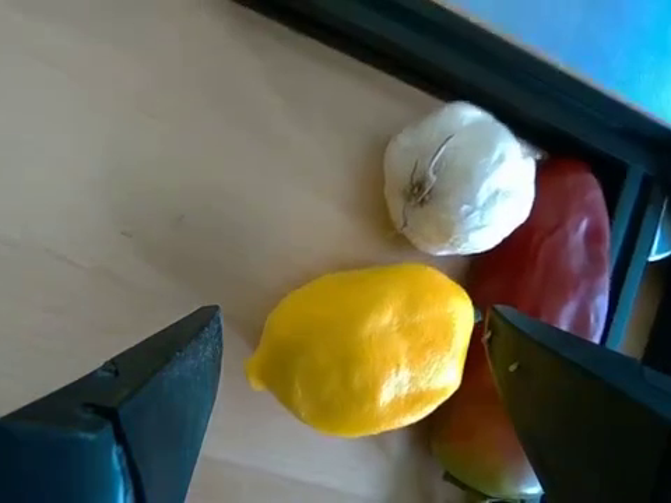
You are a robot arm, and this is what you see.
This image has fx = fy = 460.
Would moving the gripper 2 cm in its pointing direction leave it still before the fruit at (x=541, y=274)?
Yes.
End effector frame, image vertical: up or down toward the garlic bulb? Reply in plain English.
Pointing the TCP at the garlic bulb means moving it in the image up.
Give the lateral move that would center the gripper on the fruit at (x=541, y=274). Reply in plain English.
The arm's lateral step to align the jaws with the fruit at (x=541, y=274) is 6.4 cm to the right.
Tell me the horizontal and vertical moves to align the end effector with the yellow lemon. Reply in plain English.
To aim the arm at the yellow lemon, jog it 0.2 cm to the right and 1.3 cm down.
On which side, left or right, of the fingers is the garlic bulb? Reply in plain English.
With respect to the fingers, the garlic bulb is located on the right.
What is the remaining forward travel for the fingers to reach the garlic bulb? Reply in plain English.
The garlic bulb lies ahead of the gripper tips, along the gripper axis, by 3.4 cm.
